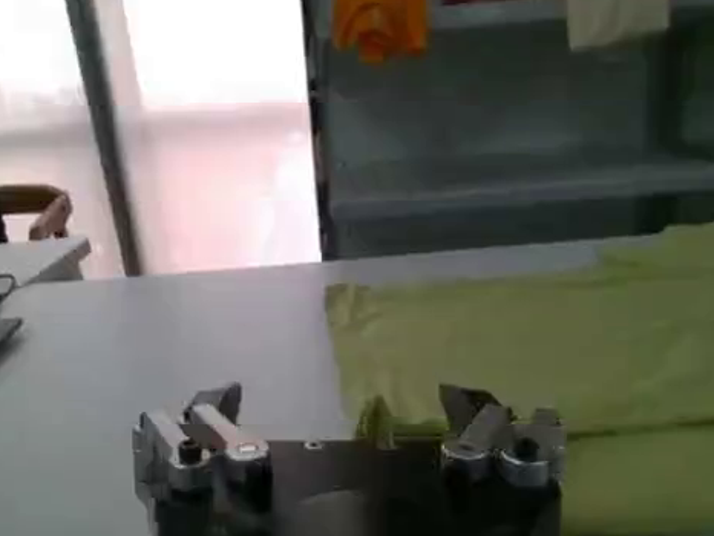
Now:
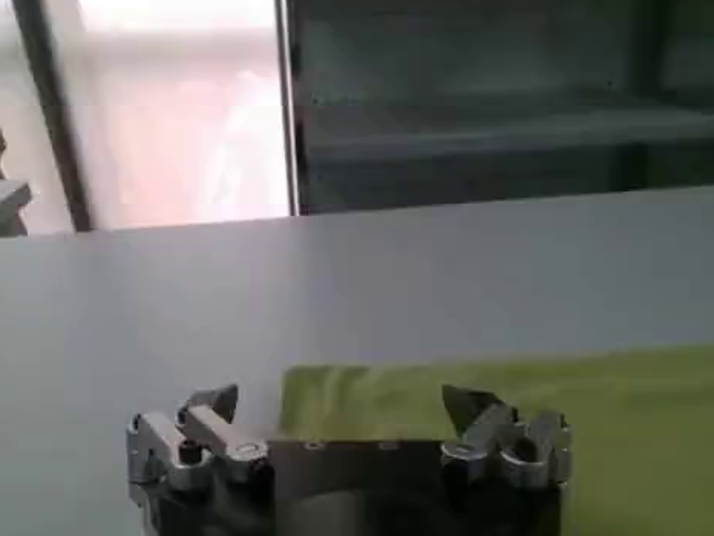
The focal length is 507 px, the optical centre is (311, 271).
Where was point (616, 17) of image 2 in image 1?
[631, 79]
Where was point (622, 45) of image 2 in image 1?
[639, 104]
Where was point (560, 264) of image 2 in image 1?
[517, 300]
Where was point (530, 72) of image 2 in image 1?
[550, 132]
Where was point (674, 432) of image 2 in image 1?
[564, 423]
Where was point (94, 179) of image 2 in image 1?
[146, 237]
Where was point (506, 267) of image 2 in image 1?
[470, 303]
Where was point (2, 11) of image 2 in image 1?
[75, 93]
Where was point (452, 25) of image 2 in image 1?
[471, 92]
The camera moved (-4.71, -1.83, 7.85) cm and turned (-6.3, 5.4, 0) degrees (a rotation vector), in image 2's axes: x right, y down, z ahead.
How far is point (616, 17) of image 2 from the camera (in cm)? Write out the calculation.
Same point in image 1: (631, 79)
Lens distortion: small
Corrected for the turn = (631, 79) rotated by (6.3, -5.4, 0) degrees = (581, 25)
Shift in x = 581 - 616 = -35 px
Pixels from centre = 581 - 311 = 270 px
Depth = (focal length * move right - pixels from centre * move ahead) / shift = (507 * (-4.71) - 270 * 7.85) / (-35) = (-2387.97 - 2119.5) / (-35) = -4507.47 / (-35) = 128.8 cm
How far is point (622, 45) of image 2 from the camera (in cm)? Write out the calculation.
Same point in image 1: (639, 104)
Lens distortion: small
Corrected for the turn = (639, 104) rotated by (6.3, -5.4, 0) degrees = (587, 51)
Shift in x = 587 - 622 = -35 px
Pixels from centre = 587 - 311 = 276 px
Depth = (focal length * move right - pixels from centre * move ahead) / shift = (507 * (-4.71) - 276 * 7.85) / (-35) = (-2387.97 - 2166.6) / (-35) = -4554.57 / (-35) = 130.1 cm
